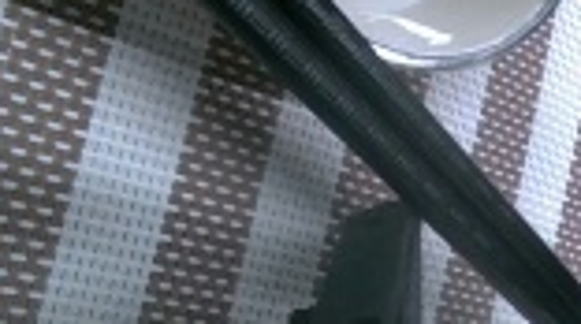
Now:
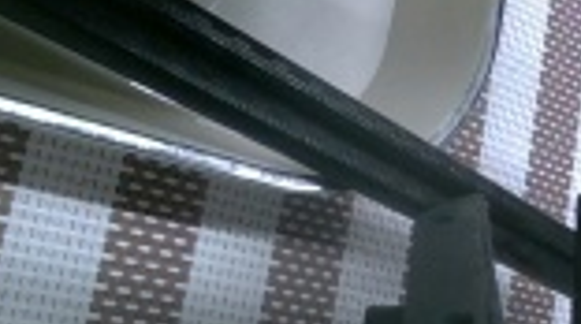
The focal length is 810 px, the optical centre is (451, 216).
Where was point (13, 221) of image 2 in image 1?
[107, 75]
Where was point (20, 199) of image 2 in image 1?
[115, 53]
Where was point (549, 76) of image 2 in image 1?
out of view
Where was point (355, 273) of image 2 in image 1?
hidden
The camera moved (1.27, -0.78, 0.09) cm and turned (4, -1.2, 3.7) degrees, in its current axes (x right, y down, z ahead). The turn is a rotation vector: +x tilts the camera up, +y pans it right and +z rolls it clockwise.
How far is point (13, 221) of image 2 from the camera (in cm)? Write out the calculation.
Same point in image 1: (107, 75)
Lens distortion: small
With the camera's turn undone = (107, 75) rotated by (-4, 1.2, -3.7) degrees = (123, 155)
Parallax in x = 123 - 13 = 110 px
Pixels from centre = 123 - 451 = -328 px
Depth = (focal length · move right - pixels from centre · move ahead) / parallax = (810 · 1.27 - (-328) · 0.09) / 110 = (1028.7 - (-29.52)) / 110 = 1058.22 / 110 = 9.6 cm
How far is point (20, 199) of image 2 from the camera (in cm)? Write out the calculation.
Same point in image 1: (115, 53)
Lens distortion: small
With the camera's turn undone = (115, 53) rotated by (-4, 1.2, -3.7) degrees = (130, 133)
Parallax in x = 130 - 20 = 110 px
Pixels from centre = 130 - 451 = -321 px
Depth = (focal length · move right - pixels from centre · move ahead) / parallax = (810 · 1.27 - (-321) · 0.09) / 110 = (1028.7 - (-28.89)) / 110 = 1057.59 / 110 = 9.6 cm
